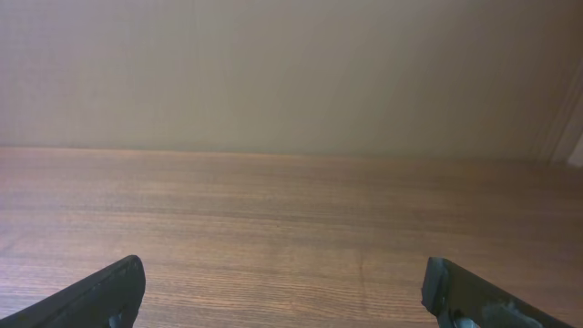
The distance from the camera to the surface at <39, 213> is 439 millimetres.
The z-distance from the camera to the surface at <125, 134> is 656 millimetres.
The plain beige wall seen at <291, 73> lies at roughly 579 millimetres from the camera.
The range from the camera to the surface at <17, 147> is 672 millimetres.
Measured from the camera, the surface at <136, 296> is 89 millimetres away.
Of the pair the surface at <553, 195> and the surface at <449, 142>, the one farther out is the surface at <449, 142>.
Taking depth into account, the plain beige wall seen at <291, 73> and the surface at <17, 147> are 651 millimetres apart.
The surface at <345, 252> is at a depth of 367 millimetres.
